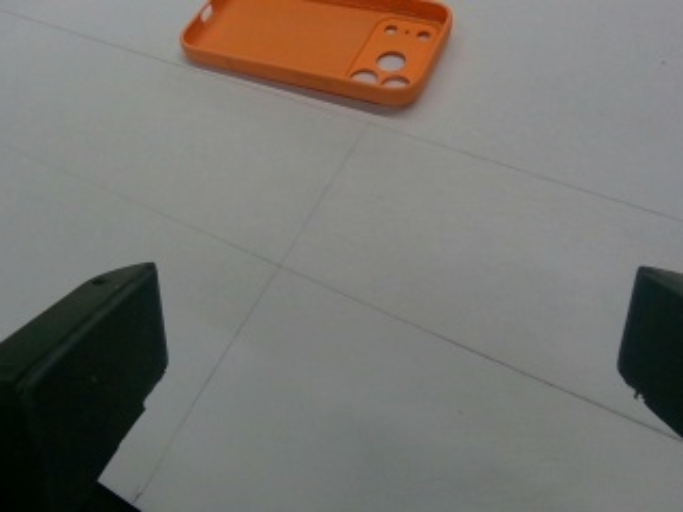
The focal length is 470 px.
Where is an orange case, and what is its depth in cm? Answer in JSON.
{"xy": [355, 48], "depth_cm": 27.2}
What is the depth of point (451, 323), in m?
0.19
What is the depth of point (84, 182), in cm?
24.9
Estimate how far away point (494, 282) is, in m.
0.20
